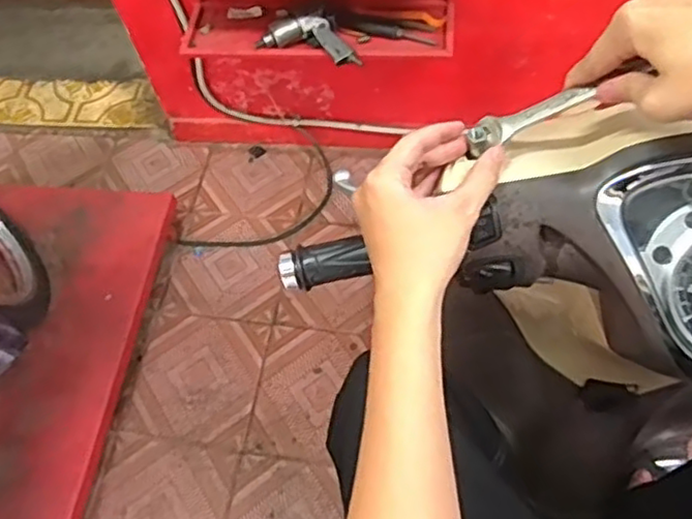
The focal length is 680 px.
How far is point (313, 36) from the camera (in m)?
1.421
